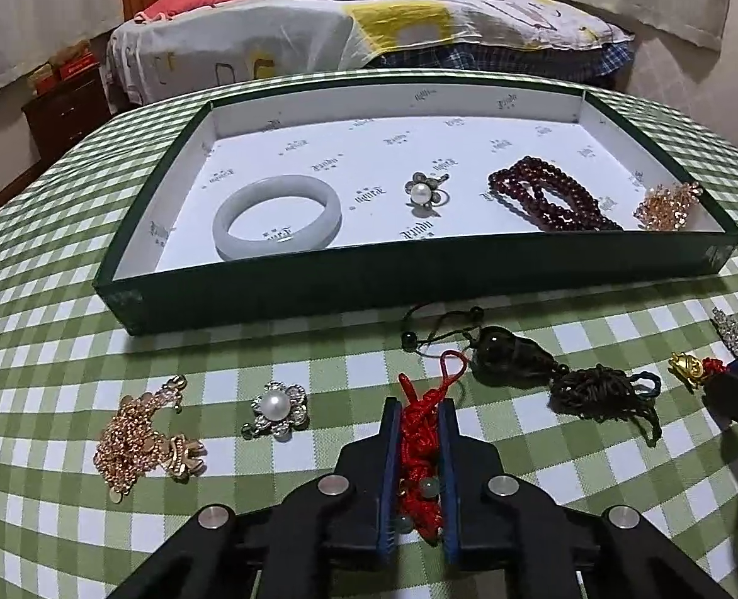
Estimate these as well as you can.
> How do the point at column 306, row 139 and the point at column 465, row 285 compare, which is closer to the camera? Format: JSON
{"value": "point at column 465, row 285"}
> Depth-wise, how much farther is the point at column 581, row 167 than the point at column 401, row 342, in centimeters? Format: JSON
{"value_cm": 9.0}
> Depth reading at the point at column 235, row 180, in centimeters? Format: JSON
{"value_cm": 23.9}
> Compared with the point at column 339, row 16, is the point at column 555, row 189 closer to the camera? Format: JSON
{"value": true}
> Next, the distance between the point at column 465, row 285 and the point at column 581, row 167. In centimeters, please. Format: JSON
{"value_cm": 16.9}
